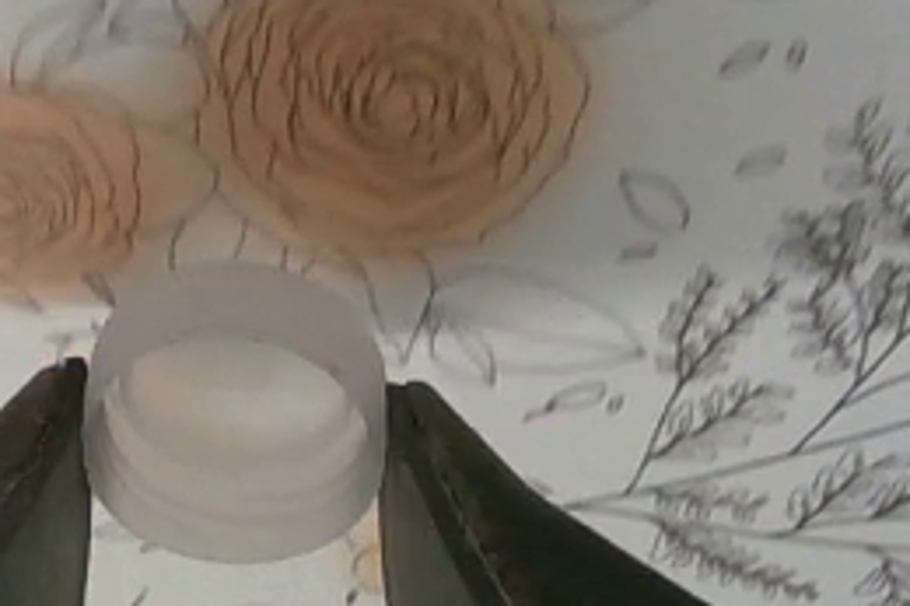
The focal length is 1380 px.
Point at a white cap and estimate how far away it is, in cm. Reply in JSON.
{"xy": [232, 443], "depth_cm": 14.2}
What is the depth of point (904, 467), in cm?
16.7
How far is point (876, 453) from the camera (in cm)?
16.6
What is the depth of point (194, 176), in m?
0.15
